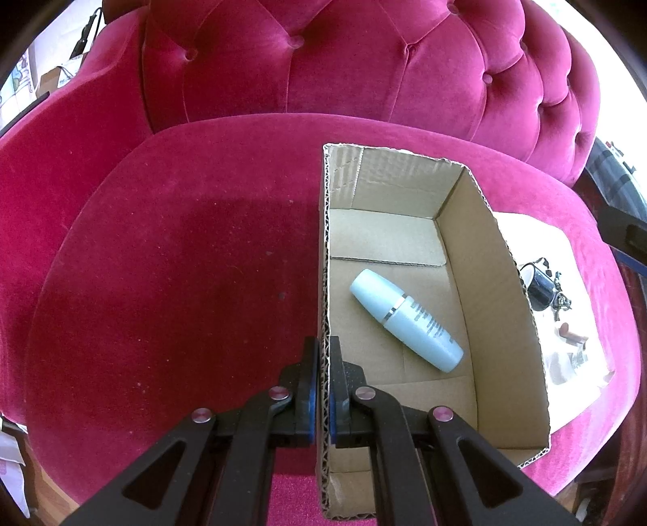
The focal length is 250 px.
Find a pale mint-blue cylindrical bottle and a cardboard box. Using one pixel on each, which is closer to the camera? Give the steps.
Pale mint-blue cylindrical bottle: pixel (403, 317), depth ≈ 13.9 cm
Cardboard box: pixel (405, 216), depth ≈ 20.7 cm
Comparison: 13.9 < 20.7
Closer: pale mint-blue cylindrical bottle
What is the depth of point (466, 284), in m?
0.165
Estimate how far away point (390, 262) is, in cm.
18.2
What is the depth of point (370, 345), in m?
0.151
